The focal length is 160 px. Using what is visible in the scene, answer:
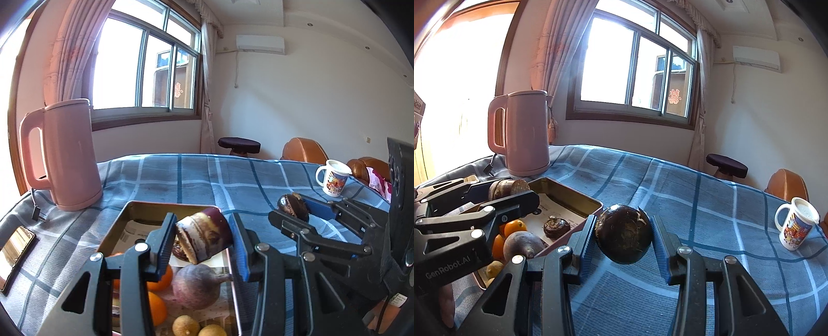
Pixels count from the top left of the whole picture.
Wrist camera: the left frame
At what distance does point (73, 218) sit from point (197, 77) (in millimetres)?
2412

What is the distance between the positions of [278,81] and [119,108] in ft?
7.379

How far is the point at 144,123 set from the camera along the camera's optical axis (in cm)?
134.1

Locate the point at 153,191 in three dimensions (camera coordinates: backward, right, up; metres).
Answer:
(-0.352, -0.111, -0.034)

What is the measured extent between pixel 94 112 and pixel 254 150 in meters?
1.913

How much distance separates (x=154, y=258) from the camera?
72mm

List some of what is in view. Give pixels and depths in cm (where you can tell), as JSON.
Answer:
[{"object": "dark stool", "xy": [239, 146], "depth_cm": 205.2}, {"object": "phone", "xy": [15, 253]}, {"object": "dull purple fruit", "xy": [196, 287], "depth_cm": 11.4}, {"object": "tin tray", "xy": [135, 206], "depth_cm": 23.9}, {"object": "air conditioner", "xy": [260, 44]}, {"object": "pink kettle", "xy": [67, 155], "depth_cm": 23.1}]

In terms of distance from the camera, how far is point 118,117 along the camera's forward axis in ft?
3.533

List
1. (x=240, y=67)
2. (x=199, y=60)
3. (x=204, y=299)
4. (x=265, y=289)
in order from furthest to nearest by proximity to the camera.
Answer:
(x=240, y=67)
(x=199, y=60)
(x=204, y=299)
(x=265, y=289)

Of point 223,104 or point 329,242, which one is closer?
point 329,242

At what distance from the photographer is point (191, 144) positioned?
7.488ft

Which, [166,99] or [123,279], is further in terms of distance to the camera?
[166,99]

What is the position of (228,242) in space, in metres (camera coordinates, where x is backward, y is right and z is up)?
(-0.099, 0.018, -0.044)

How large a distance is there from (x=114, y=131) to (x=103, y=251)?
1.165 metres

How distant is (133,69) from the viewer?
3.674ft

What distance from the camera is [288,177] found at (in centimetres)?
43.8

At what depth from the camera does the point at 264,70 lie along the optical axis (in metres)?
1.953

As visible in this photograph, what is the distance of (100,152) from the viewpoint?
98.8 centimetres
